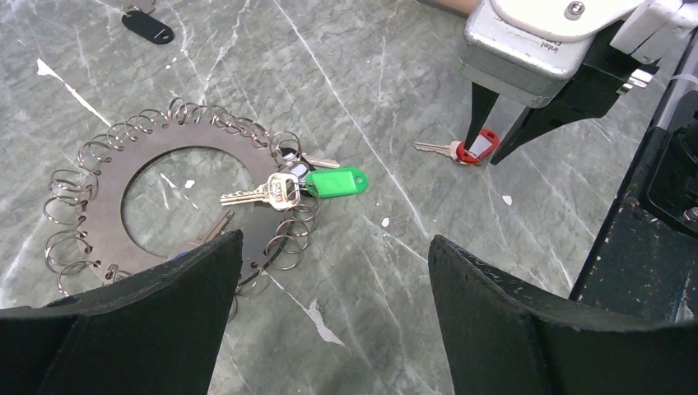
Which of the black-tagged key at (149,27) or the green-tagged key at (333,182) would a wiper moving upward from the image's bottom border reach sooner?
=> The green-tagged key
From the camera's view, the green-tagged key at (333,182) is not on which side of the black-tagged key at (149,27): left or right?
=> Left
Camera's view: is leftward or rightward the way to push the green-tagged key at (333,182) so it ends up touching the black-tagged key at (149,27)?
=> Leftward
